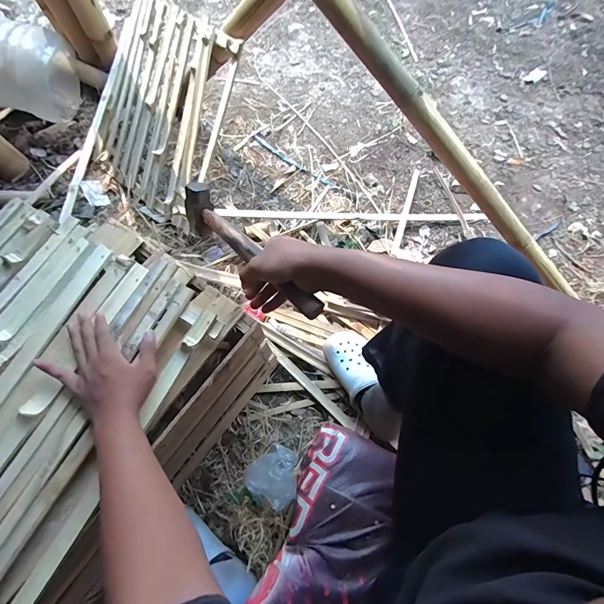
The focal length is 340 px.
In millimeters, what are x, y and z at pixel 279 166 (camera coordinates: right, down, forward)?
(-74, -453, 1123)

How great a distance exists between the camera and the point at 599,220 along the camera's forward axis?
1029mm

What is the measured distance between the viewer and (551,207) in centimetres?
106.3

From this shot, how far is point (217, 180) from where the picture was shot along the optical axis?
1094 millimetres

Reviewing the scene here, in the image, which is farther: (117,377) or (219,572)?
(219,572)

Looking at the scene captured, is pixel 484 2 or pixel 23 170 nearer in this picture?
pixel 23 170

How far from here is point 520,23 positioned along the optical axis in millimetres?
1371

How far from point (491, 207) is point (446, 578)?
66.5 cm

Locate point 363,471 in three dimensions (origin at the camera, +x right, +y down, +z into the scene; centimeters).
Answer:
(10.2, 28.4, 56.5)

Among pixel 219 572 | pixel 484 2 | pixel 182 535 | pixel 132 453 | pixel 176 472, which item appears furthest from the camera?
pixel 484 2

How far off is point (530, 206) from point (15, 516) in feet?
4.63

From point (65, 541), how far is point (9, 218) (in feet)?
1.78

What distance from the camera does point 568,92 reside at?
1234 millimetres

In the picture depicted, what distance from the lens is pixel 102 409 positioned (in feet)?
1.49

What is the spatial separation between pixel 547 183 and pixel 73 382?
1371 mm

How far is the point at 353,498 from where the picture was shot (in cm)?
54.8

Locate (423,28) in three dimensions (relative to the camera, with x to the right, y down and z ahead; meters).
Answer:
(0.497, -1.121, 1.380)

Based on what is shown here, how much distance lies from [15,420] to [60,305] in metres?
0.18

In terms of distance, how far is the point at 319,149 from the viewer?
115.6 cm

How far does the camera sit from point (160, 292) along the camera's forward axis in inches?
21.66

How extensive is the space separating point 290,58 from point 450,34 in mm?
661

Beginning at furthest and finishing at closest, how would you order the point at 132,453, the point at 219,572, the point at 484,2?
the point at 484,2 > the point at 219,572 > the point at 132,453

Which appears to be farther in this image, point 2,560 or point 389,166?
point 389,166
